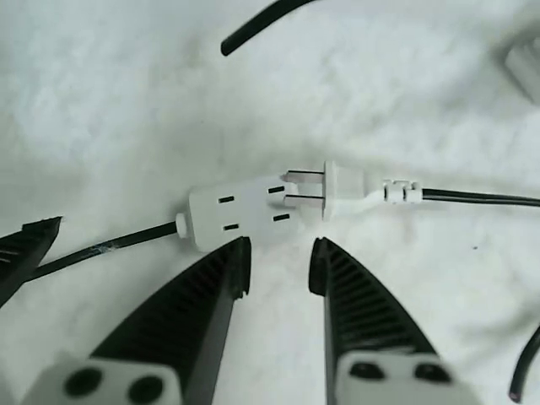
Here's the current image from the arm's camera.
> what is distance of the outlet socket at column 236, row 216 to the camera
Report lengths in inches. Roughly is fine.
~7 in
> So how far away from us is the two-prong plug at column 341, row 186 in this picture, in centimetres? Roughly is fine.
~17 cm
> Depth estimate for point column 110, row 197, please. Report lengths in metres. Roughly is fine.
~0.19 m
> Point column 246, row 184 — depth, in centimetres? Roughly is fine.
~18 cm
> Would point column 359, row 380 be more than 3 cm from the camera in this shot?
yes
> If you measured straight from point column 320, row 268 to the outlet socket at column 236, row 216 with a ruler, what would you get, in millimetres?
~67 mm
